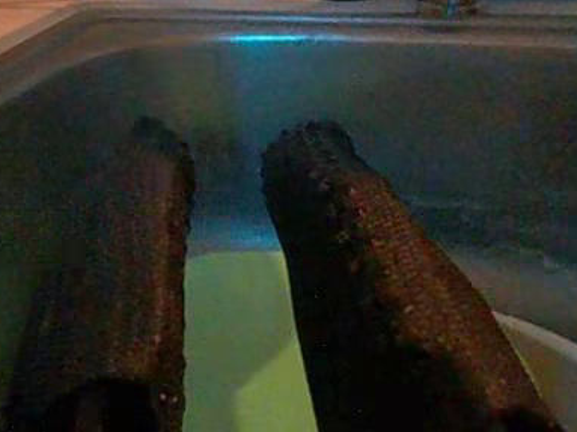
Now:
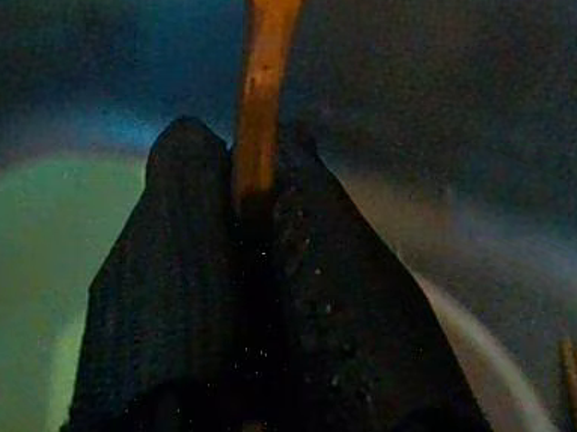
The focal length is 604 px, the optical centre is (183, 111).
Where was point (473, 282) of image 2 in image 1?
out of view
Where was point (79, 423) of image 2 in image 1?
on the gripper
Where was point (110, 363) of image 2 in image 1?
on the gripper
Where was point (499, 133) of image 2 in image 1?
out of view
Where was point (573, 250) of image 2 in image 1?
out of view
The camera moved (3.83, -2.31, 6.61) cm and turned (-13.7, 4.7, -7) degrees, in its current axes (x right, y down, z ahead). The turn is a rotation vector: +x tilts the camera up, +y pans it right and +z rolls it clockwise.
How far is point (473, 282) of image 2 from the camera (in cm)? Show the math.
Same point in image 1: out of view, so can't triangulate
Depth ≈ 33.7 cm
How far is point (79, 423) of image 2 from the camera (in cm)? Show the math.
Same point in image 1: it moves with the camera, so can't triangulate
Depth ≈ 5.6 cm
